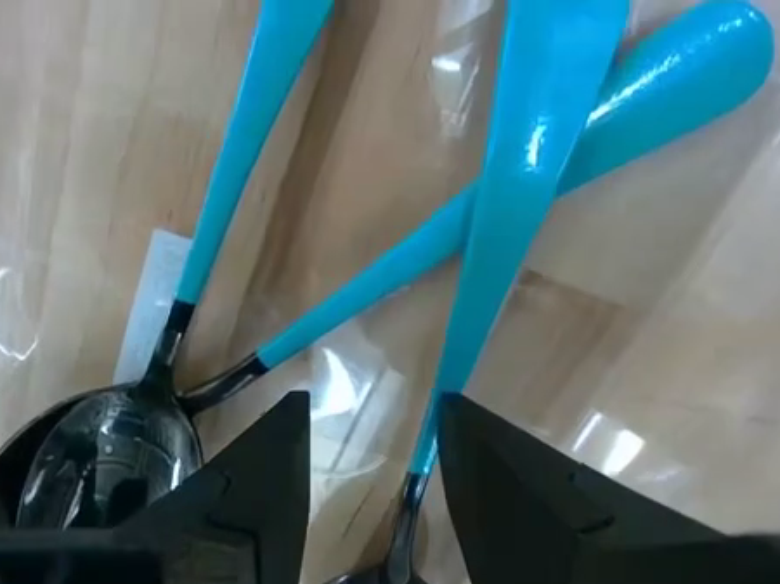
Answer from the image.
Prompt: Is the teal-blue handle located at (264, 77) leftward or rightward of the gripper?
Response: left

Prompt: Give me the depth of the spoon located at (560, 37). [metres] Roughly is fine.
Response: 0.08

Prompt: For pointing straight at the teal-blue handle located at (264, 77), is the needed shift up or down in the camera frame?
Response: up

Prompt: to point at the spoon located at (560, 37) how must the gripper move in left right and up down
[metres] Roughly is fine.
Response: 0.02 right, then 0.07 up

